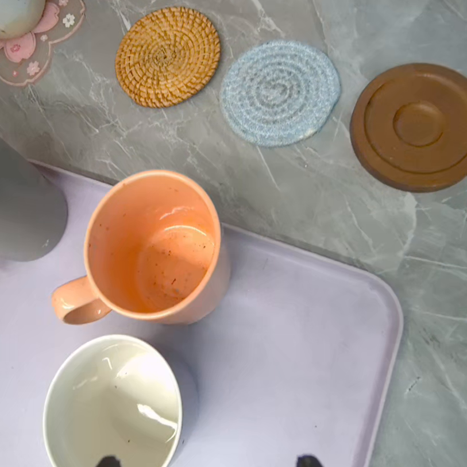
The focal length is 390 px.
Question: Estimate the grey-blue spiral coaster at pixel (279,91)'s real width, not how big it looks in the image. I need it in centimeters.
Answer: Probably around 10.2 cm.

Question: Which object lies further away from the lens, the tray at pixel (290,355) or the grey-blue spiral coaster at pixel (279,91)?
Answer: Probably the grey-blue spiral coaster.

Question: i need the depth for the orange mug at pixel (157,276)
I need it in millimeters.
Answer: 323 mm.

